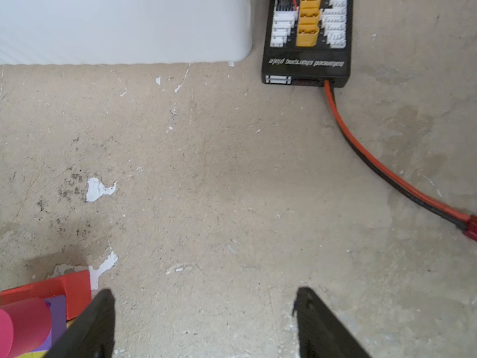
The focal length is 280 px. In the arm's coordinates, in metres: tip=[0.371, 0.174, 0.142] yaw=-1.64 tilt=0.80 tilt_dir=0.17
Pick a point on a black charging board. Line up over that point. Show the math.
Black charging board: at (310, 2)
Spot straight below the gripper: (242, 267)
Gap right in the picture ~ 0.067 m
Gap up in the picture ~ 0.190 m
Picture right, in the arm's axes = (cos(yaw), sin(yaw)) = (cos(-1.64), sin(-1.64)) = (-0.069, -0.998)
Picture up, in the arm's axes = (-sin(yaw), cos(yaw)) = (0.998, -0.069)
Move = gap right * picture right + gap up * picture up = 0.067 * (-0.069, -0.998) + 0.190 * (0.998, -0.069) = (0.185, -0.080) m
Goal = tip + move = (0.371, 0.174) + (0.185, -0.080) = (0.556, 0.094) m
Length of the move = sqrt(0.185**2 + (-0.080)**2) = 0.202 m
Lined up already (within 0.02 m)? 0.202 >= 0.02, so no
